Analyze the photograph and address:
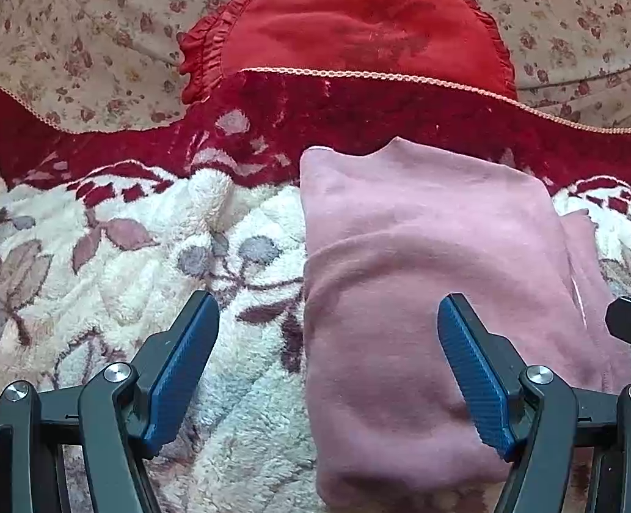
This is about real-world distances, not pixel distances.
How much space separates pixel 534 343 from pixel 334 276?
0.106 meters

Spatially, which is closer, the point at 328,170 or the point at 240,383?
the point at 240,383

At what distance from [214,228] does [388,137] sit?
0.170 meters

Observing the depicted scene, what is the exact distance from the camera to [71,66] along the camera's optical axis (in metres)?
0.429

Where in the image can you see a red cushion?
(351,16)

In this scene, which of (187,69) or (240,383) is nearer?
(240,383)

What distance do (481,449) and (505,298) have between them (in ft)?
0.255

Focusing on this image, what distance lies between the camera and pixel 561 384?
2.71 inches

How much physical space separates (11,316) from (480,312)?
0.286 meters

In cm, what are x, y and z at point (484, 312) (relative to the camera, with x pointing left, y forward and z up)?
(-8.2, 17.1, -2.9)

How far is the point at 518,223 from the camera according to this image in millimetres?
221

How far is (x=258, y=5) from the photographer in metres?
0.337

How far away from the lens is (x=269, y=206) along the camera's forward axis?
0.904 ft

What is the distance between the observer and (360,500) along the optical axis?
135 millimetres

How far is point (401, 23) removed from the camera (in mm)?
333

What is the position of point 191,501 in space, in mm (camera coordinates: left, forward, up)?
(61, 151, -123)

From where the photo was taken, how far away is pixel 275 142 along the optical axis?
0.997ft

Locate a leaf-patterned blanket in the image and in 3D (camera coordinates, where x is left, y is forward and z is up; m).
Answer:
[27, 266], at (0.210, 0.217, -0.015)

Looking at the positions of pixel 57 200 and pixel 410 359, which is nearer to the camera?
pixel 410 359
